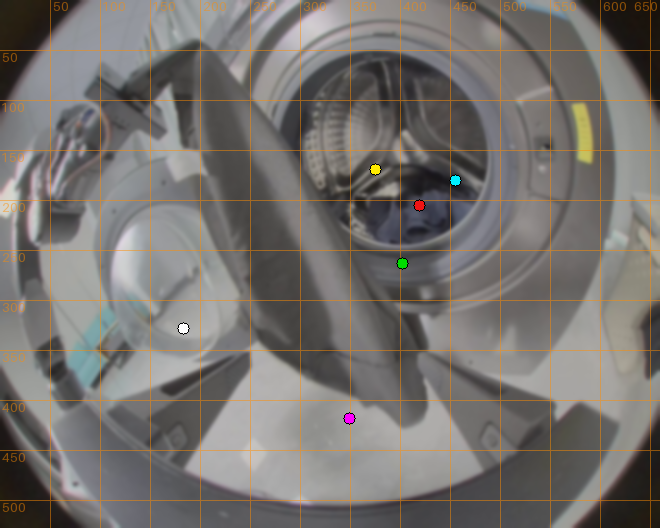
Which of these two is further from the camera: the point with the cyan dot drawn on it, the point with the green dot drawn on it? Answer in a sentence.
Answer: Ranking the point with the cyan dot drawn on it and the point with the green dot drawn on it by depth, the farther comes out as the point with the cyan dot drawn on it.
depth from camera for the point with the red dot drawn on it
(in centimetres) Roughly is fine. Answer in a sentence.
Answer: From the viewpoint of this photo, the point with the red dot drawn on it is 35 cm away.
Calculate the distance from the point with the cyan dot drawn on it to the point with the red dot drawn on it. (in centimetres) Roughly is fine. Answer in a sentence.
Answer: Between the point with the cyan dot drawn on it and the point with the red dot drawn on it, the distance is 14 cm.
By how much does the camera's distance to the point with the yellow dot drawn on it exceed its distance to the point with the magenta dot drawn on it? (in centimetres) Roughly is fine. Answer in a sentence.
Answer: Relative to the camera, the point with the yellow dot drawn on it is deeper than the point with the magenta dot drawn on it by 9 cm.
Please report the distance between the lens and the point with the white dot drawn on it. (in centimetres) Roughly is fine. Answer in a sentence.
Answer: Judging by eye, the point with the white dot drawn on it is 32 cm from the camera.
